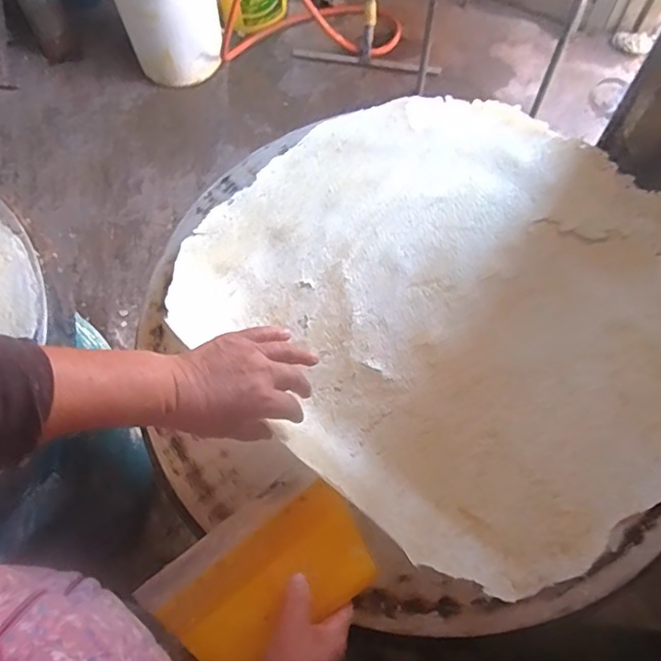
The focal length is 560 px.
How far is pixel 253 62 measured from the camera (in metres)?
1.94

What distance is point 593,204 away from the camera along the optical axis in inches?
27.24

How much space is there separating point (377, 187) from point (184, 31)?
4.386ft

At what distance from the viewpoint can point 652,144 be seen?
80.6cm

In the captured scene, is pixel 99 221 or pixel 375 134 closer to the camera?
pixel 375 134

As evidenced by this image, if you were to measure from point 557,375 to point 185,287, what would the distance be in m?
0.41

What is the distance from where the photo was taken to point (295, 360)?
1.603 ft

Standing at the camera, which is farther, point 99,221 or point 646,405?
point 99,221

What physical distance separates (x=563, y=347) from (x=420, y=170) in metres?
0.28

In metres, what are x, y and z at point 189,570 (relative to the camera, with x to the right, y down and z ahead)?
(-0.123, 0.210, 0.466)

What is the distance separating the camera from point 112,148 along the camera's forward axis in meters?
1.74

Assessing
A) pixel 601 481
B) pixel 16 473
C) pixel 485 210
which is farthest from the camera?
pixel 485 210

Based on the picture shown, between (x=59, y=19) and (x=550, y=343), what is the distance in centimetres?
196.4

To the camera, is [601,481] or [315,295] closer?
[601,481]

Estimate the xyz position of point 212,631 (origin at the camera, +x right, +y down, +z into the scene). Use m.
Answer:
(-0.097, 0.249, 0.434)

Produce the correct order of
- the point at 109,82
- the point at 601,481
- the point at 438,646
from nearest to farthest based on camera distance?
the point at 601,481 < the point at 438,646 < the point at 109,82

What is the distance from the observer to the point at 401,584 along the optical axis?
1.687ft

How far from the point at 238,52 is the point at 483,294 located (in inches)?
64.22

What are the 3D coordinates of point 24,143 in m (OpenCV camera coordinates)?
(-0.930, -0.559, 1.750)

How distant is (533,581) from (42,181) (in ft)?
5.67

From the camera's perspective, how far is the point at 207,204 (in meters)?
0.72

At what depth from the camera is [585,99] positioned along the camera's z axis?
185.6 centimetres

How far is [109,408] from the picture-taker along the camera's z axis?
0.37 metres
